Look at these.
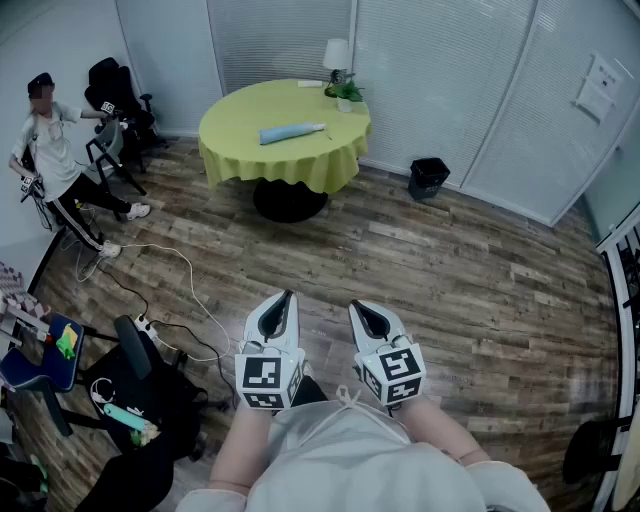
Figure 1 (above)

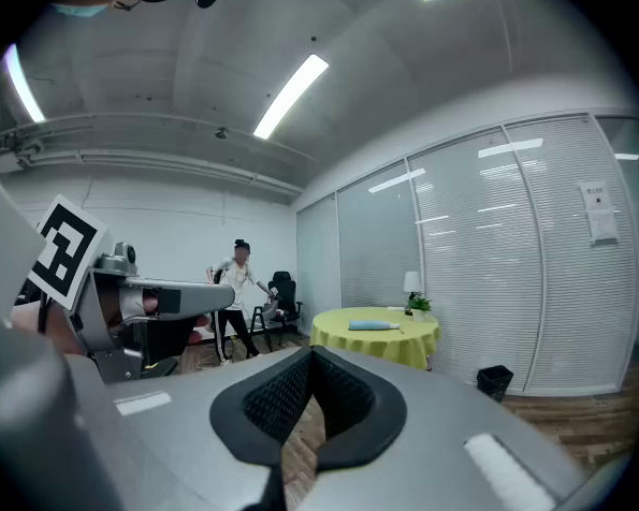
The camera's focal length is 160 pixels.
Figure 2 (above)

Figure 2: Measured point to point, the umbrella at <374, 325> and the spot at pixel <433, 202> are 1.3 m apart.
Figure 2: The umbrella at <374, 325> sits 1.0 m from the camera.
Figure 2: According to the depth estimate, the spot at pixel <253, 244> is 2.8 m from the camera.
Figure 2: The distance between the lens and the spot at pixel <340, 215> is 2.3 m.
